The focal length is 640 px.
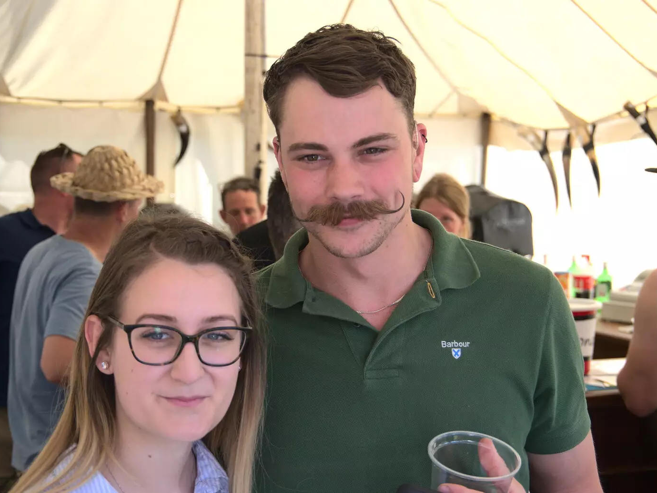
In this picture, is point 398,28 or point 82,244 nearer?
point 82,244

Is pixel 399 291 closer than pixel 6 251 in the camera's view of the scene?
Yes

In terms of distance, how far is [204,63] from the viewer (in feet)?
24.7

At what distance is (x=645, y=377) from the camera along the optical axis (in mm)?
2551

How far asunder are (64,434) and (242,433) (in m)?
0.38

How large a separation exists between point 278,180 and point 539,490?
1.92 meters

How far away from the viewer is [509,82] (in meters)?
7.09

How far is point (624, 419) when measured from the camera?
9.11ft

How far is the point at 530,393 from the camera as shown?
140 cm

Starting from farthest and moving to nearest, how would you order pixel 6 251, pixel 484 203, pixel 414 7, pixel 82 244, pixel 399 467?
pixel 414 7 > pixel 484 203 > pixel 6 251 > pixel 82 244 > pixel 399 467

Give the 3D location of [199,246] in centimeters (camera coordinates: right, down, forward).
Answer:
(-28, 0, 137)

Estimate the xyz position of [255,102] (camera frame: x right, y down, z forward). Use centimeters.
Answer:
(-53, -104, 464)

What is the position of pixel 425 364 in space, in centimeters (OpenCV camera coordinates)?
(20, 25, 136)

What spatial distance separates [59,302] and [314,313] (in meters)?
1.31

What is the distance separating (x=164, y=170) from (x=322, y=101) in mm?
6843

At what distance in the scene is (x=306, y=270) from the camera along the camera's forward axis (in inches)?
61.4

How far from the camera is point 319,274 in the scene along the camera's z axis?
150 centimetres

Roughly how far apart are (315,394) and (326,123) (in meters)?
0.57

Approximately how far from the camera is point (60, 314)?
7.55 feet

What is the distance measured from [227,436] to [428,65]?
7009mm

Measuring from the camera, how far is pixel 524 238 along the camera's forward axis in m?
5.40

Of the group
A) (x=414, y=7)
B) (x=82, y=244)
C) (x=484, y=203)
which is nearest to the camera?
(x=82, y=244)

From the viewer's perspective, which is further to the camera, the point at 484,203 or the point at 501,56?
the point at 501,56
